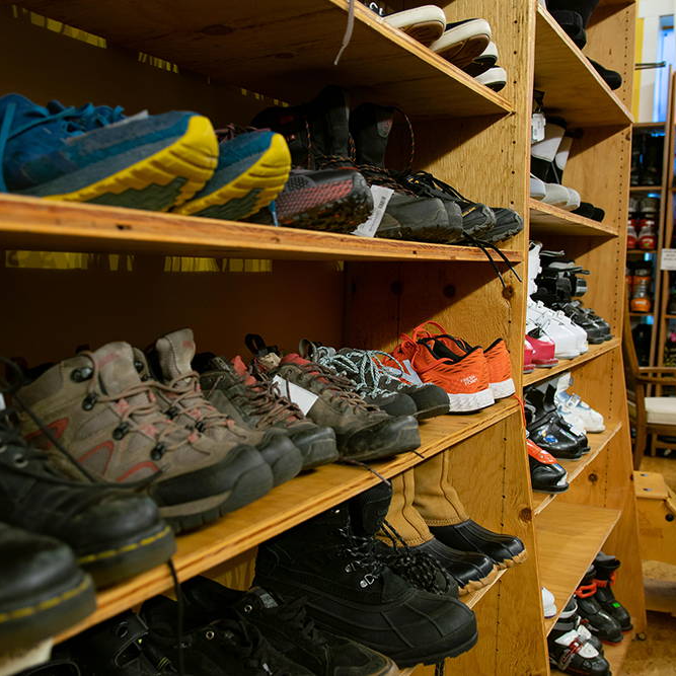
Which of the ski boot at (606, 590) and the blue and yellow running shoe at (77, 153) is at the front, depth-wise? The blue and yellow running shoe
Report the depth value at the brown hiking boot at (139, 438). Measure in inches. About 42.6 inches
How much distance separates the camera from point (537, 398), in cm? About 249.6 centimetres
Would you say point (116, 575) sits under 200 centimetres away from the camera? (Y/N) Y
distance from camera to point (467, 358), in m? About 1.764 metres
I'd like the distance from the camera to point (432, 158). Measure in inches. About 80.1 inches
